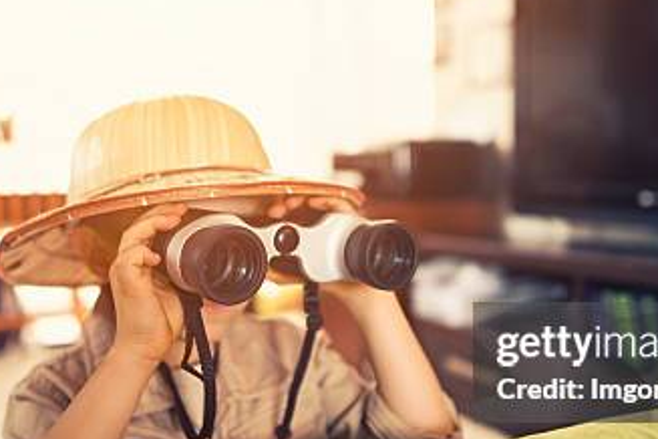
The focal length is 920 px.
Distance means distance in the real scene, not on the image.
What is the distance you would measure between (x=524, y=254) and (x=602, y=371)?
1637mm

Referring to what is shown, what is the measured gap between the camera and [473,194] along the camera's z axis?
3131 mm

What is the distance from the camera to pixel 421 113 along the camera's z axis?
3.86 meters

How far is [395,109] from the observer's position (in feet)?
13.5

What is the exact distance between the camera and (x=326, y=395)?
0.90m

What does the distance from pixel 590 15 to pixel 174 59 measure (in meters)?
2.38

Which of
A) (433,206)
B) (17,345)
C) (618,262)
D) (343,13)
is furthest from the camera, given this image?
(343,13)

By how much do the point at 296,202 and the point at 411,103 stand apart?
10.4 feet

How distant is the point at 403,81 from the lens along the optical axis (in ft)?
13.2

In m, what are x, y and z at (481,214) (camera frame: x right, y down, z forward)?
(0.53, -0.02, 3.14)

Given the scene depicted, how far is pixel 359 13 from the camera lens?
4.43 meters

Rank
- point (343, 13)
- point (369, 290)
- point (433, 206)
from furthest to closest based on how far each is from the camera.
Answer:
1. point (343, 13)
2. point (433, 206)
3. point (369, 290)

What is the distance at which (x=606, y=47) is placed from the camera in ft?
7.82

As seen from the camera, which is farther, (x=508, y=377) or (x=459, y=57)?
(x=459, y=57)

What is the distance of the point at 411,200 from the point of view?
304cm

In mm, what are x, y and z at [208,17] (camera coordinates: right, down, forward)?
(-572, -962, 4398)

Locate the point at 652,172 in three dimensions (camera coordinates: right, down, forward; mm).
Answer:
(814, -119, 2277)

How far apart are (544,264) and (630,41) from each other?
0.61 meters

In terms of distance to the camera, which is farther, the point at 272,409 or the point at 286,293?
the point at 286,293

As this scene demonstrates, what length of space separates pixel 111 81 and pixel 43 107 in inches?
13.1

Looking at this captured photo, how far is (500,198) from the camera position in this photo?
3.19m

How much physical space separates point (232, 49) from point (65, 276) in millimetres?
3550
